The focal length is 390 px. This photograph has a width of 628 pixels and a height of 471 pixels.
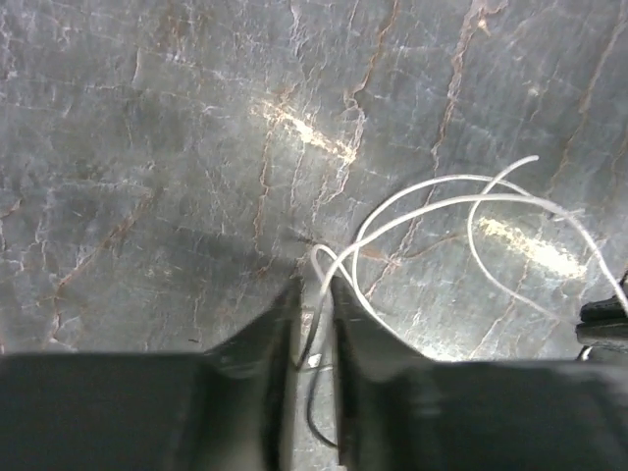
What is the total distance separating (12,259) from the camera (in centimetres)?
12.8

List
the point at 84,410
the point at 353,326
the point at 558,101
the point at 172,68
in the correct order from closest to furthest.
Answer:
the point at 84,410
the point at 353,326
the point at 172,68
the point at 558,101

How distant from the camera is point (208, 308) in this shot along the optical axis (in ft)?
0.495

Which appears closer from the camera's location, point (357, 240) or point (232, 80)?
point (232, 80)

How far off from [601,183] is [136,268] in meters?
0.219

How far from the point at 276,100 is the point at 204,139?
1.16 inches

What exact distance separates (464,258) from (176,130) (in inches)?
5.31

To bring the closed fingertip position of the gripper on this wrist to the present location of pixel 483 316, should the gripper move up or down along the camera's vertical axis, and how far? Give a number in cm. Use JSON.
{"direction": "down", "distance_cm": 2.0}

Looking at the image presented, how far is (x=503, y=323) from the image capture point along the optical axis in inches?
7.72

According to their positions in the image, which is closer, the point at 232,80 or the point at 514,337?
the point at 232,80

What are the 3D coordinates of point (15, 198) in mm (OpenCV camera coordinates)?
(-99, -12, 124)

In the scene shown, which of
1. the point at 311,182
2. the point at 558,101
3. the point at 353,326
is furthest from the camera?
the point at 558,101

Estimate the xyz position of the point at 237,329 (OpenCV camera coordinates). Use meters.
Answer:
(-0.033, 0.038, 0.156)

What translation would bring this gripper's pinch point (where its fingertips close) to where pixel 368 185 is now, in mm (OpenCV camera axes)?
(22, -40, 8)

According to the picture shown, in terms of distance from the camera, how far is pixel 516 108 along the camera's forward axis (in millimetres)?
168

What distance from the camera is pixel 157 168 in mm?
134

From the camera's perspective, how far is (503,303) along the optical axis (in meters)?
0.193

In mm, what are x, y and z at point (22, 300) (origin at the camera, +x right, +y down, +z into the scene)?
(-103, 22, 132)

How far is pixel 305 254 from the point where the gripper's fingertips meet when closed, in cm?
1.5

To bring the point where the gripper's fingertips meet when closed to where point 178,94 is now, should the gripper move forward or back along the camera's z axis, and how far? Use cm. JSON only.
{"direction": "back", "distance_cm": 1.9}

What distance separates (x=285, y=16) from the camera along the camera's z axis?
0.134 meters

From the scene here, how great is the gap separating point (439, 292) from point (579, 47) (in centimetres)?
12.6

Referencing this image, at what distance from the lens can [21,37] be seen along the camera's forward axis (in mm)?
115

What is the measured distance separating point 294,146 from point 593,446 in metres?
0.130

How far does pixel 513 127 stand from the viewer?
0.557ft

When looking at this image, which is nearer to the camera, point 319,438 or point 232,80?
point 232,80

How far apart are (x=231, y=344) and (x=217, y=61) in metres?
0.097
